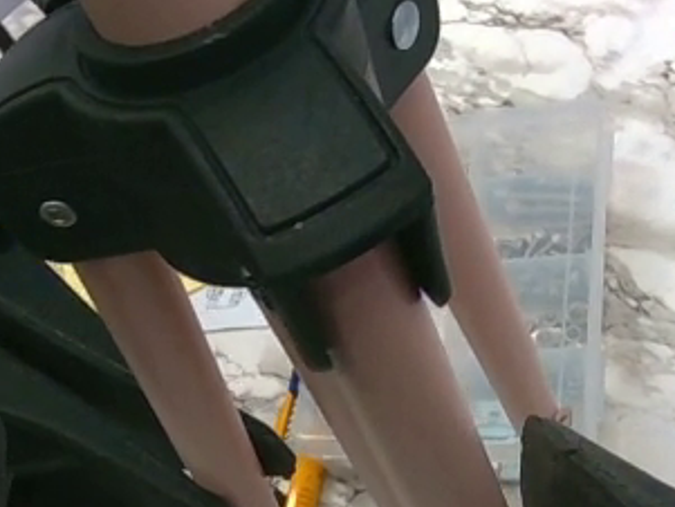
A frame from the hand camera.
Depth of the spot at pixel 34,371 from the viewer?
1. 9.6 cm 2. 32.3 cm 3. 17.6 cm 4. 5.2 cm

3.

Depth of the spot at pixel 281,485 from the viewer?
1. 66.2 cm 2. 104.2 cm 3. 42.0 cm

3.

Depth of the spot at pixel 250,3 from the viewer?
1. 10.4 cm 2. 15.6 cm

1.

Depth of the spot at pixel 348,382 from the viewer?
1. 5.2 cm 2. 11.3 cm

2.

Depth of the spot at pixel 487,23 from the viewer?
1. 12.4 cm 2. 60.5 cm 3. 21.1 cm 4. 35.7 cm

2.

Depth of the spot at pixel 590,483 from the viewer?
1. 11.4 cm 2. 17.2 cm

1.

